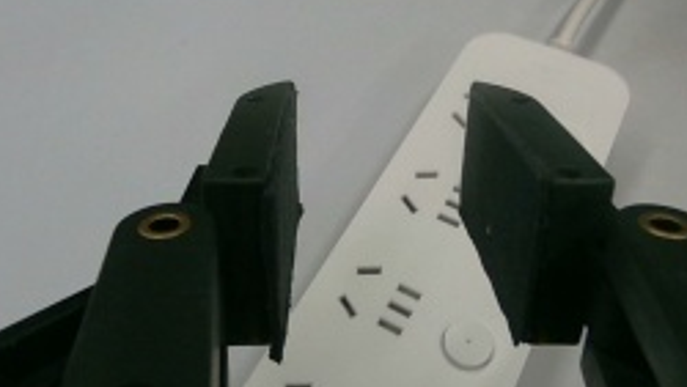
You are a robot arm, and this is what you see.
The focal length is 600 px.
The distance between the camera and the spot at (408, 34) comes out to 298 millimeters.
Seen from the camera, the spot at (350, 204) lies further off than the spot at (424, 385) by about 70 millimeters.
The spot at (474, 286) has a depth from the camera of 190 millimeters.
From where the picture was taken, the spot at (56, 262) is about 236 millimeters away.
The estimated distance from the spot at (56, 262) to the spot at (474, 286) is 161 millimeters.
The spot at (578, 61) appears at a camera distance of 239 millimeters.
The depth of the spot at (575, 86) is 233 millimeters.
